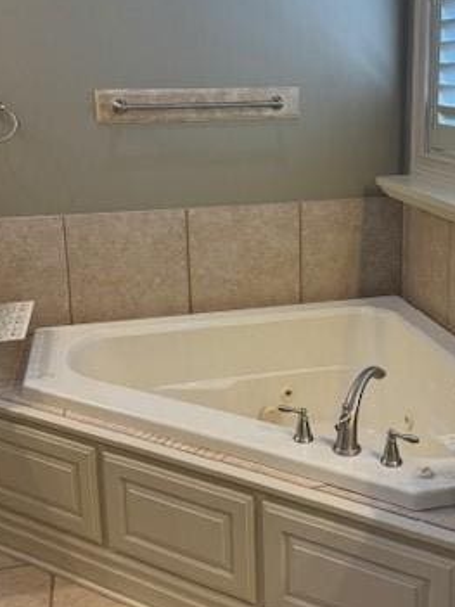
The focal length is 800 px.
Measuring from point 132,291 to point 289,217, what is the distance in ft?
2.10

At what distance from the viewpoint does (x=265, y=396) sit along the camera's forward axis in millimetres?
2802

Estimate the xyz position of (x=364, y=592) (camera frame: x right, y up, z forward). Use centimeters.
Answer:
(31, -65, 183)

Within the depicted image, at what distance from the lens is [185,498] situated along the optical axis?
209 cm

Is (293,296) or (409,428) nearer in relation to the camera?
(409,428)

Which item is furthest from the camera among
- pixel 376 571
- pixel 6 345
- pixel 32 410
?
pixel 6 345

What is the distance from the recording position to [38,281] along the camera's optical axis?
9.48 ft

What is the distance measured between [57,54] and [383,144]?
1219mm

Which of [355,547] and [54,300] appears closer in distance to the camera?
[355,547]

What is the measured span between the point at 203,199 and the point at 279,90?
1.58 feet

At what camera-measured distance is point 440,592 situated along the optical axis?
171 centimetres

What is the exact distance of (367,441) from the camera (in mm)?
2022

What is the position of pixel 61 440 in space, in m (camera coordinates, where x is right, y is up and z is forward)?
(-0.46, -0.38, 2.31)

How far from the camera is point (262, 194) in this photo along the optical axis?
115 inches

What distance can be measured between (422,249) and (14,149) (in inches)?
58.3

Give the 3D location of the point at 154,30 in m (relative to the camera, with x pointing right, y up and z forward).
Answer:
(-0.25, 0.95, 2.72)

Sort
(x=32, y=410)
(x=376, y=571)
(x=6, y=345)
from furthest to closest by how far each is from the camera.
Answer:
(x=6, y=345) → (x=32, y=410) → (x=376, y=571)

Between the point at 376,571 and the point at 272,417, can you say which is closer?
the point at 376,571

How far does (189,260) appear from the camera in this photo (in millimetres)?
2941

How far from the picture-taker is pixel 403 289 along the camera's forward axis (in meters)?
3.06

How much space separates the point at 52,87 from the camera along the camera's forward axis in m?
2.73

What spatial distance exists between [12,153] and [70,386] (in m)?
0.89

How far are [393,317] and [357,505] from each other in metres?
1.17
